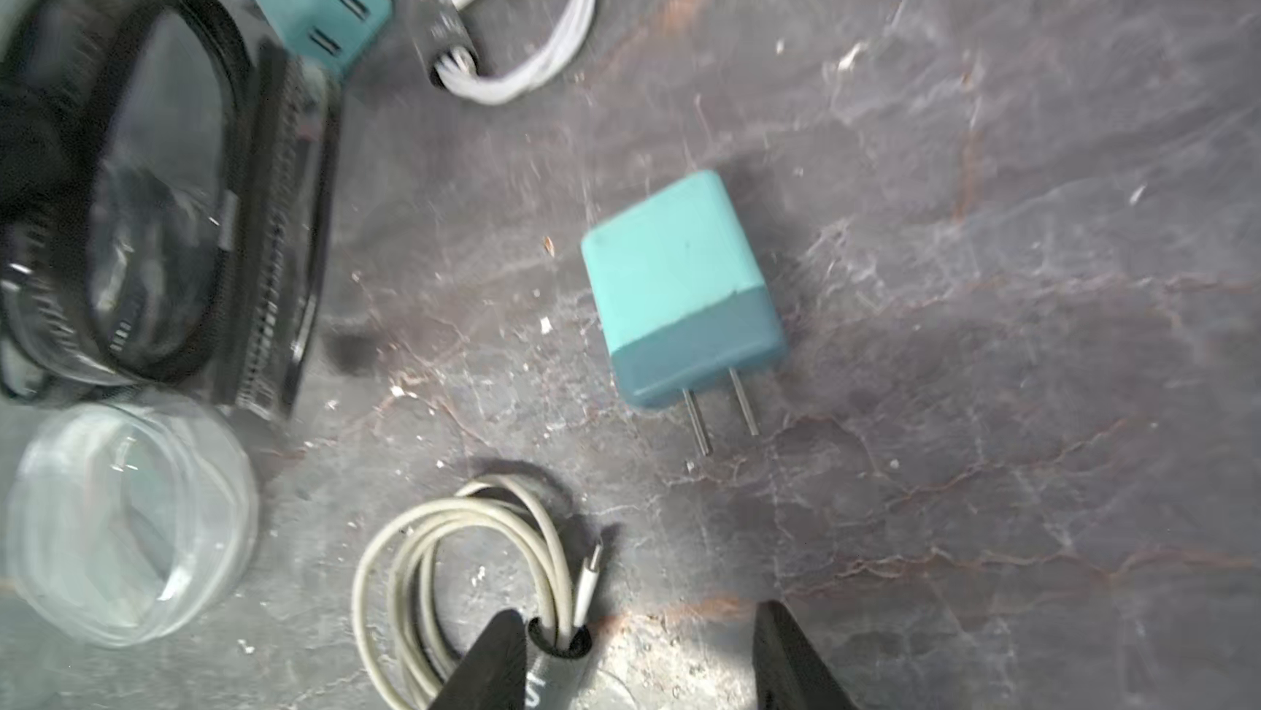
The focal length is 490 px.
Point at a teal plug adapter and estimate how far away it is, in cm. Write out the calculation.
Location: (691, 325)
Edges: (608, 350), (766, 288)
Size in the image = sqrt((766 - 608)^2 + (350 - 288)^2) = 170 px
Physical size ≈ 4.1 cm
Distance from the camera = focal length * physical size / size in the image = 490 * 4.1 / 170 = 11.8 cm
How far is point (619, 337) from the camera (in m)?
0.123
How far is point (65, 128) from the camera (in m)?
0.109
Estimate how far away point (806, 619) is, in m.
0.127
